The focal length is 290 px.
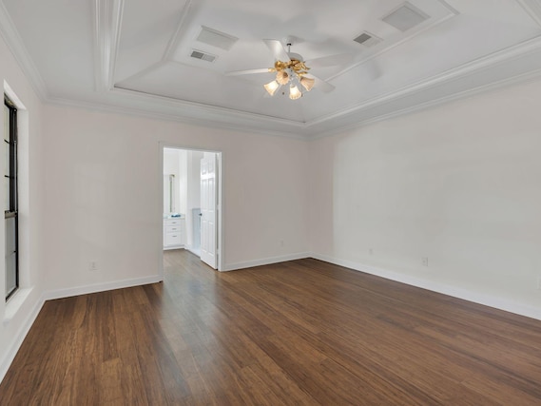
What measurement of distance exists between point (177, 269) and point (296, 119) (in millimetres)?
3466

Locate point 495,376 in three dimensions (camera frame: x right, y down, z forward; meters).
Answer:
(1.68, 1.29, 2.10)

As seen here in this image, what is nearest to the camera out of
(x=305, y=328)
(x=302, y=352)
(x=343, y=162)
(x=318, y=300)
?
(x=302, y=352)

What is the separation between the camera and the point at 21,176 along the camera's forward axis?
10.1ft

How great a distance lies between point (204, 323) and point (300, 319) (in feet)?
3.33

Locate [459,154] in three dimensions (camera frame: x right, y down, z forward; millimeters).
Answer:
(2476, -632, 3713)

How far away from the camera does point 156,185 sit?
15.2 feet

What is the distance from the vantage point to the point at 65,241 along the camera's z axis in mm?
4037

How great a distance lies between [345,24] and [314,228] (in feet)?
13.4

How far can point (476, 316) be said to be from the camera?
10.3 feet

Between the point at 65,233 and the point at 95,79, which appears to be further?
the point at 65,233

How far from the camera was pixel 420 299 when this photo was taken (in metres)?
3.66

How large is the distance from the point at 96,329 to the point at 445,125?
4.80 metres

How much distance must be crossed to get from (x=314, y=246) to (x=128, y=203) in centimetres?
362

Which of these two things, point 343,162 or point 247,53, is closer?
point 247,53

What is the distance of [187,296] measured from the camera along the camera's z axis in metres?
3.96

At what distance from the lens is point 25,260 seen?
3138mm

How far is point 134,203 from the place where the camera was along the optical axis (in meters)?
4.47

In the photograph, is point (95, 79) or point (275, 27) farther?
point (95, 79)

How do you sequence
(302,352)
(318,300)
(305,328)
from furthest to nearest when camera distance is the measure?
(318,300) → (305,328) → (302,352)

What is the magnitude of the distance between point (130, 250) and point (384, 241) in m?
3.95

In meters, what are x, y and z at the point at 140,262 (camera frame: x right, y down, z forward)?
(-1.96, 0.91, 4.51)

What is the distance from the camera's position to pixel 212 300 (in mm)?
3766
